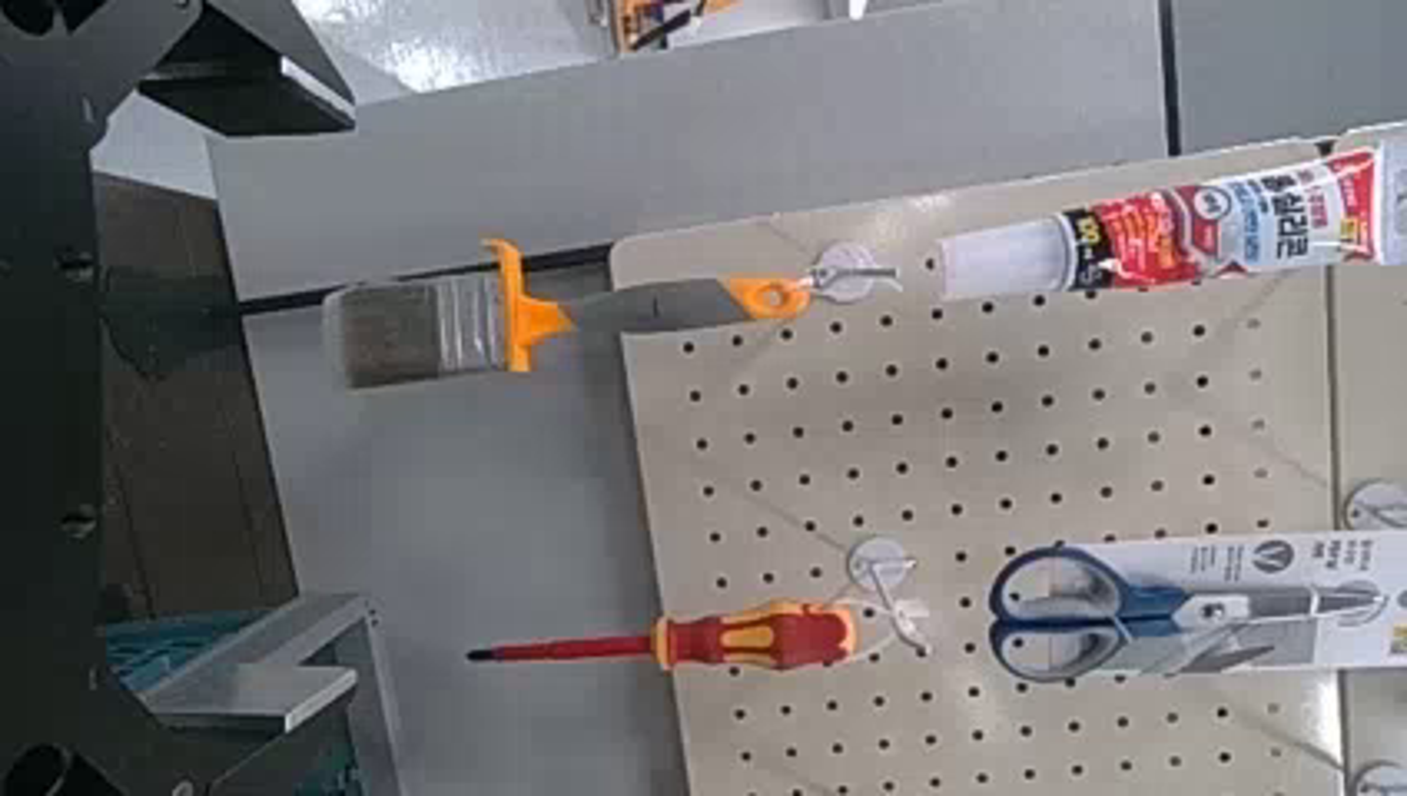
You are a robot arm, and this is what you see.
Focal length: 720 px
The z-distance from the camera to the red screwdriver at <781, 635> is 14 inches.
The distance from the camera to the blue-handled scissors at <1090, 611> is 13 inches.
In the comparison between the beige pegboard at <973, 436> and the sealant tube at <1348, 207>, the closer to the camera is the sealant tube.
